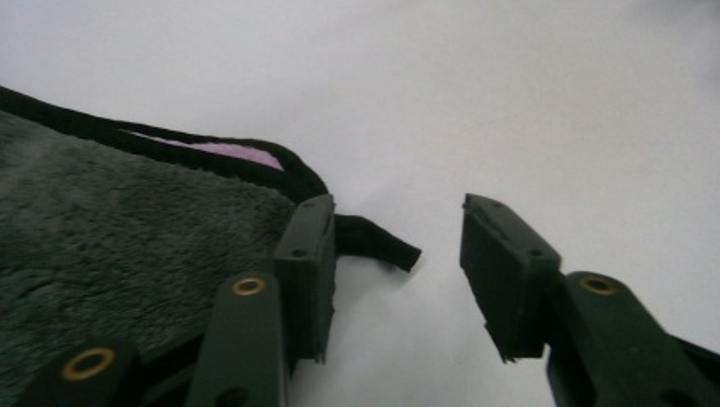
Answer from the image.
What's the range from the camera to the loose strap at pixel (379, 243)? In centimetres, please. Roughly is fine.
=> around 14cm
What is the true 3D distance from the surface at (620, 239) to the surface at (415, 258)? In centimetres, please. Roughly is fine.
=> around 10cm
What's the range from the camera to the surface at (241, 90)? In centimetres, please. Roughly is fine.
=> around 18cm
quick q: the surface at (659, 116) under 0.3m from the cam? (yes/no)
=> yes
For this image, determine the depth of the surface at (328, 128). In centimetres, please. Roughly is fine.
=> around 18cm
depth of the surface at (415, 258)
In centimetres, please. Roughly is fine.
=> around 14cm
